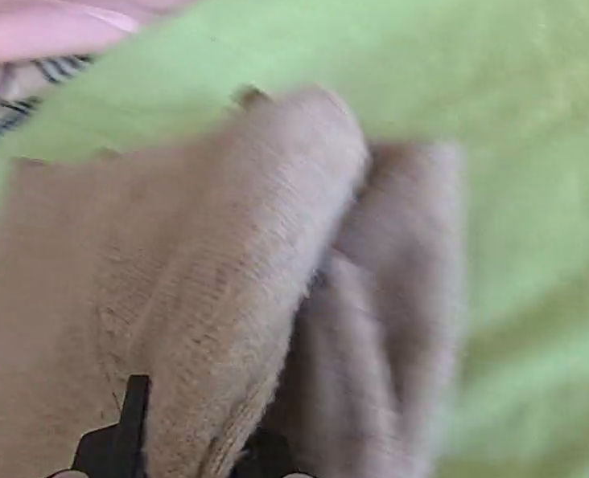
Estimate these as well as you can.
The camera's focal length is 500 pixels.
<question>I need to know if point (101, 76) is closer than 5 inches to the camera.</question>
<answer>No</answer>
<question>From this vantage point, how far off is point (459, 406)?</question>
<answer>13.0 centimetres</answer>
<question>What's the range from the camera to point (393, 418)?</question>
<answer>11.6 centimetres</answer>
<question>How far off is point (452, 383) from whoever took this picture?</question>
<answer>13.4 centimetres</answer>
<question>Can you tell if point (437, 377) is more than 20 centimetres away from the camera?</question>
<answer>No</answer>
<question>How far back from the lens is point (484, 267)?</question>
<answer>14.1 centimetres</answer>
